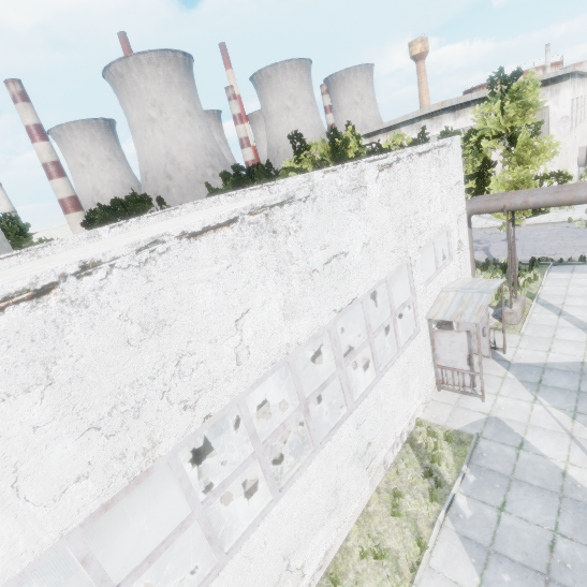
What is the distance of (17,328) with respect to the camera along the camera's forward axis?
3564 millimetres

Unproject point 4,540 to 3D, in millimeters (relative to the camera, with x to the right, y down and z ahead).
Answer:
(-2946, 2522, 3572)

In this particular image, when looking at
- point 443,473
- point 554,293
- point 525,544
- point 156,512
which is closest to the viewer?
point 525,544

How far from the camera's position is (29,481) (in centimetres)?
370

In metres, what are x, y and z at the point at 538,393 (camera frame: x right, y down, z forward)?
(7.77, 3.16, 10.69)

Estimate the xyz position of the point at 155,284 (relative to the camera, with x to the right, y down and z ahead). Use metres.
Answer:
(-1.81, -0.11, 4.56)

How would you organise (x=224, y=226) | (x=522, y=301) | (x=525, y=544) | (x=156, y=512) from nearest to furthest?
(x=224, y=226), (x=525, y=544), (x=156, y=512), (x=522, y=301)

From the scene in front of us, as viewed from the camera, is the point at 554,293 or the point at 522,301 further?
the point at 554,293

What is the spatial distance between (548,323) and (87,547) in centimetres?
1635

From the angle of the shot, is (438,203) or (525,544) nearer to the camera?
(525,544)

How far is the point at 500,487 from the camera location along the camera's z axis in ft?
27.2

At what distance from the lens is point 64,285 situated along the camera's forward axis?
3.84 metres

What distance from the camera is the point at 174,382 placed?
15.8ft

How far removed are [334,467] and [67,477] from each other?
5460 millimetres

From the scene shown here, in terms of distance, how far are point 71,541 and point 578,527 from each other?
937 centimetres

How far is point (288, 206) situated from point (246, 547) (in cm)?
603

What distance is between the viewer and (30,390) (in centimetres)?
367

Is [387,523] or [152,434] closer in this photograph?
[152,434]

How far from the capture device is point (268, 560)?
20.8ft

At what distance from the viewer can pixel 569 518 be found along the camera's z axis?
23.9 feet

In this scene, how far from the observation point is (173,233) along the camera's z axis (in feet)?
15.4

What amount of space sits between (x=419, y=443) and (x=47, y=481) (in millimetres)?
9341

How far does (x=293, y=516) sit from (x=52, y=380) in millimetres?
5289
